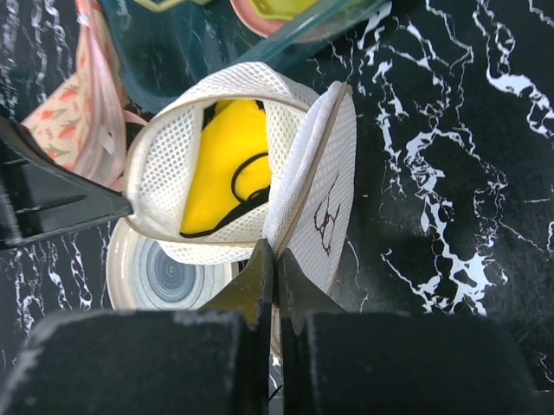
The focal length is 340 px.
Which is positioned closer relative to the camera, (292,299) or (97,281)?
(292,299)

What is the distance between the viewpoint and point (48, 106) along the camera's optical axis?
475 mm

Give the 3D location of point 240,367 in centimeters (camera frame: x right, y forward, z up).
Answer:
(-0.4, 3.6, -1.7)

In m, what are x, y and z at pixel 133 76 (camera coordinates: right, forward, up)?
(-0.145, 0.332, 0.133)

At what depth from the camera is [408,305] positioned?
291 millimetres

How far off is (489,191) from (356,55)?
171 millimetres

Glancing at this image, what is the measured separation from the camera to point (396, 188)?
29.9cm

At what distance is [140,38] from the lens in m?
0.447

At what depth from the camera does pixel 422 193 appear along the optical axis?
0.950 feet

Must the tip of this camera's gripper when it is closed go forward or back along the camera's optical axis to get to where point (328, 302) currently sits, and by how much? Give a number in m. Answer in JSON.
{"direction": "back", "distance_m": 0.065}

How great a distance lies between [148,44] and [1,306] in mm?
493

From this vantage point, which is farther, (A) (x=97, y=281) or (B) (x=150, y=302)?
(A) (x=97, y=281)

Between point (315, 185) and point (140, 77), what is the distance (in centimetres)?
27.4

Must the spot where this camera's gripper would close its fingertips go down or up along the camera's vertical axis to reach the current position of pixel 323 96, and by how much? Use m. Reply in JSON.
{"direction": "up", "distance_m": 0.074}

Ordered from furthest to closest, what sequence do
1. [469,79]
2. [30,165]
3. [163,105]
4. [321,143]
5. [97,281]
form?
[97,281], [163,105], [469,79], [30,165], [321,143]

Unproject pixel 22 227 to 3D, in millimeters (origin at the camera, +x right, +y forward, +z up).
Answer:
(-192, 250, -12)

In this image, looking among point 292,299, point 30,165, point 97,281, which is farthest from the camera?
point 97,281

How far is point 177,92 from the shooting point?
413 mm

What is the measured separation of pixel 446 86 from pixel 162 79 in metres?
0.327

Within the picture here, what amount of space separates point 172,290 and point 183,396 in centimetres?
38.6

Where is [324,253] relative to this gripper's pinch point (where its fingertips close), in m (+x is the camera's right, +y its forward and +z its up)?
(0.025, 0.030, -0.003)

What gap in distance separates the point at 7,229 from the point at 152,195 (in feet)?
0.340

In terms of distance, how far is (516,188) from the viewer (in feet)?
0.855

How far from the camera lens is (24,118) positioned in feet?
1.831

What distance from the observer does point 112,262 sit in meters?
0.419

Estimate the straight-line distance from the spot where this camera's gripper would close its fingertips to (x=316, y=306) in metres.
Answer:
0.070

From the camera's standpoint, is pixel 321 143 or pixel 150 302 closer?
pixel 321 143
